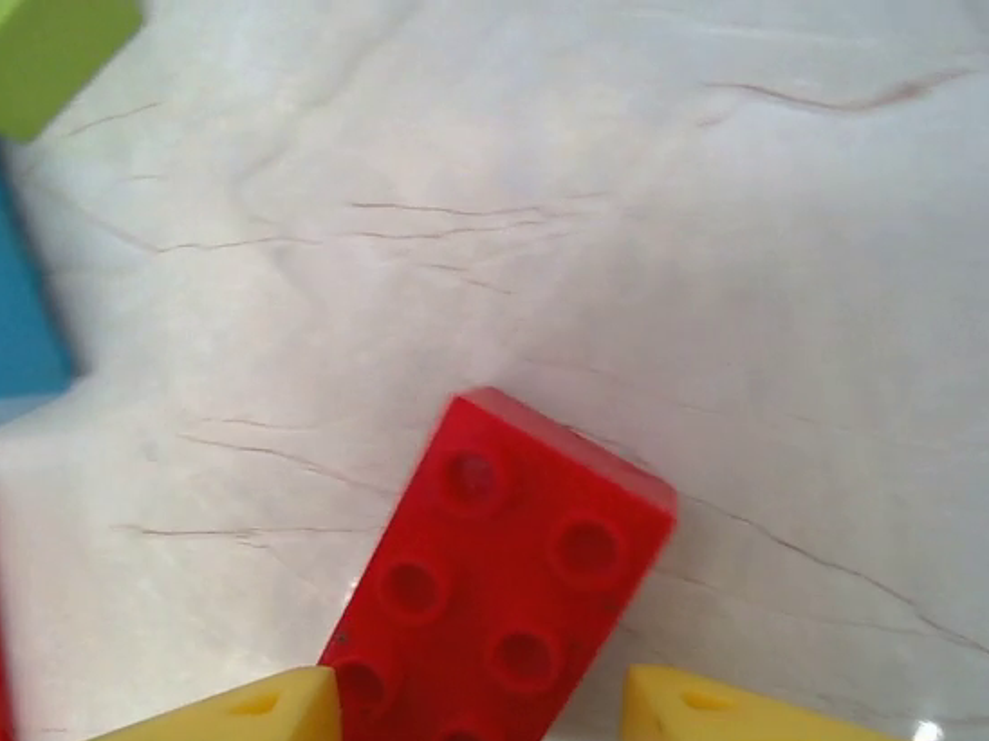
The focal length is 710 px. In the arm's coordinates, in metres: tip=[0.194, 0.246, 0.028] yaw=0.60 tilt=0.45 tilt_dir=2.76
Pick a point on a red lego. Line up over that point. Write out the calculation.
Red lego: at (508, 604)
Where the gripper would land: (477, 702)
Gap right in the picture ≈ 0.005 m
Gap up in the picture ≈ 0.015 m
Picture right, in the arm's axes = (cos(yaw), sin(yaw)) = (cos(0.60), sin(0.60)) = (0.825, 0.565)
Picture up, in the arm's axes = (-sin(yaw), cos(yaw)) = (-0.565, 0.825)
Move = gap right · picture right + gap up · picture up = 0.005 · (0.825, 0.565) + 0.015 · (-0.565, 0.825) = (-0.004, 0.015) m
Target = tip + move = (0.194, 0.246) + (-0.004, 0.015) = (0.190, 0.261) m
Distance to move = √((-0.004)² + 0.015²) = 0.016 m
Lined up already (within 0.02 m)? 0.016 < 0.02, so yes
